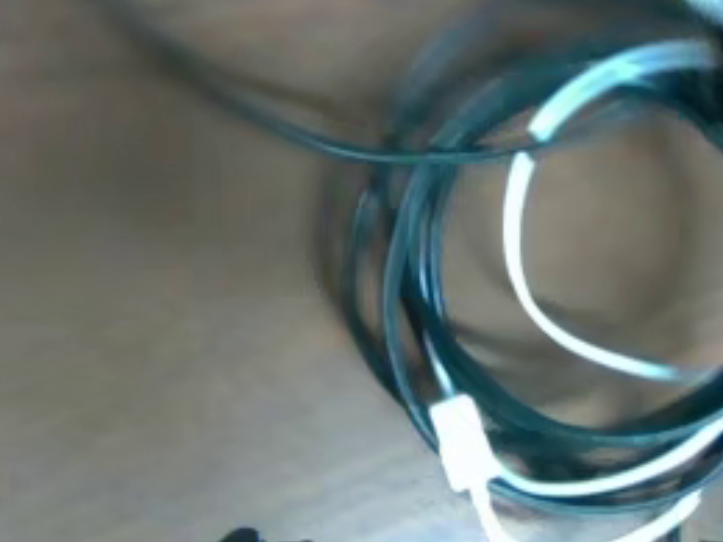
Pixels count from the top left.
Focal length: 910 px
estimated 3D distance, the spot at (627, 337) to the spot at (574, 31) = 4.6 inches
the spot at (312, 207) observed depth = 12.3 inches
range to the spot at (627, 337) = 12.2 inches
